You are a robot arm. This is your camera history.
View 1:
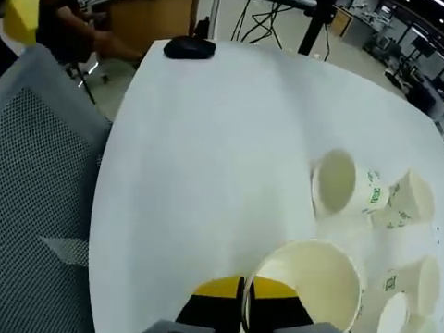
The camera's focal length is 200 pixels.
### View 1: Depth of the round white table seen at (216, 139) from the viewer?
9.1 inches

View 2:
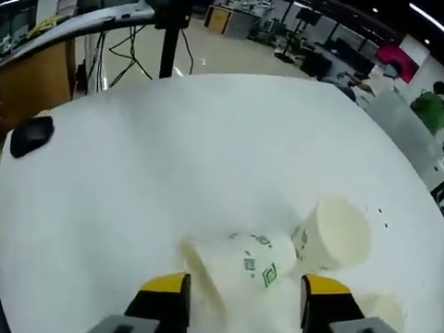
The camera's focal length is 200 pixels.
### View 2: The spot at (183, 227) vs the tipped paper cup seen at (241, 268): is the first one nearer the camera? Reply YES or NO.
NO

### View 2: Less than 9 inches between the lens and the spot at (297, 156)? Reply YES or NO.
NO

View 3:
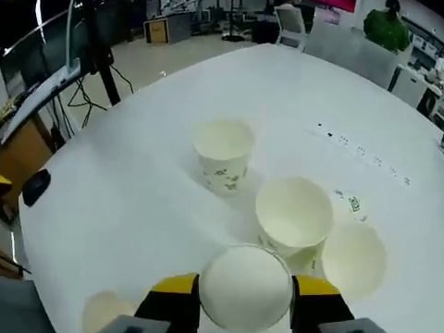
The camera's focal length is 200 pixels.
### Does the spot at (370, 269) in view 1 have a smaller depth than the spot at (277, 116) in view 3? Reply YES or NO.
YES

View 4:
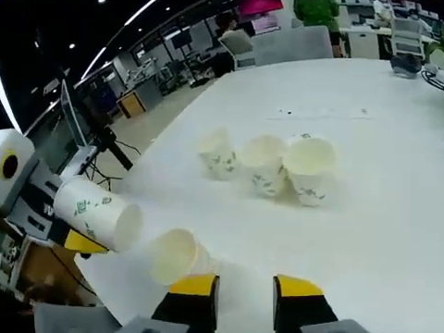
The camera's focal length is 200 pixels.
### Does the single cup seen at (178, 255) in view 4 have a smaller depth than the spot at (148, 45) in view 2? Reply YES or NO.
YES

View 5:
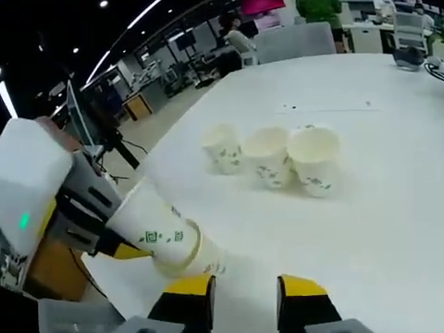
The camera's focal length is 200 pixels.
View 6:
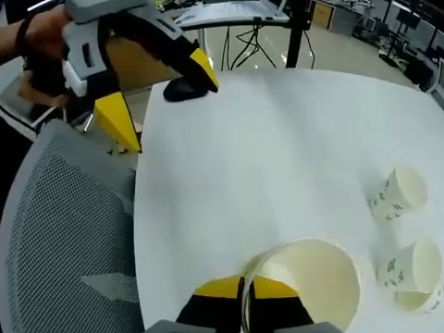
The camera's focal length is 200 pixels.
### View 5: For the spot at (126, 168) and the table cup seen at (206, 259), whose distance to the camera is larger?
the spot at (126, 168)

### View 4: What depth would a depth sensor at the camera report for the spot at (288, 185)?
12.4 inches

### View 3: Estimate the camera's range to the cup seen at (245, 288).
3.2 inches

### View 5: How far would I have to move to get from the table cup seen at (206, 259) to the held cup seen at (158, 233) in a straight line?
2.7 inches

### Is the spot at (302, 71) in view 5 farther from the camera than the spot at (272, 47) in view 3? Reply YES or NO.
NO

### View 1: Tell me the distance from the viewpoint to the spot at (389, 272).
5.6 inches

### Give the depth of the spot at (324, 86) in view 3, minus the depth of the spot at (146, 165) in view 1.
12.4 inches

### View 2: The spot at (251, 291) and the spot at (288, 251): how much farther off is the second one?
1.2 inches

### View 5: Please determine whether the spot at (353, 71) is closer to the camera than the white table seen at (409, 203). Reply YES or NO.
NO

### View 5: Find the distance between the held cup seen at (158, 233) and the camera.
7.1 inches

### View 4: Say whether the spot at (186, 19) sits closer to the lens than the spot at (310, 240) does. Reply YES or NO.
NO

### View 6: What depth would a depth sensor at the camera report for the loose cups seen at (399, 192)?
6.4 inches

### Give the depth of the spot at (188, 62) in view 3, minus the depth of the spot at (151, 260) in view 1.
94.0 inches

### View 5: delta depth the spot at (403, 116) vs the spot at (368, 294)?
5.9 inches

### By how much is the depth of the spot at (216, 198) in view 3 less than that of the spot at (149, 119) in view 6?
3.9 inches

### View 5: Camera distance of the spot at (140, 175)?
23.6 inches

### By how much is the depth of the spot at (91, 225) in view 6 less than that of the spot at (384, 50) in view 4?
49.0 inches

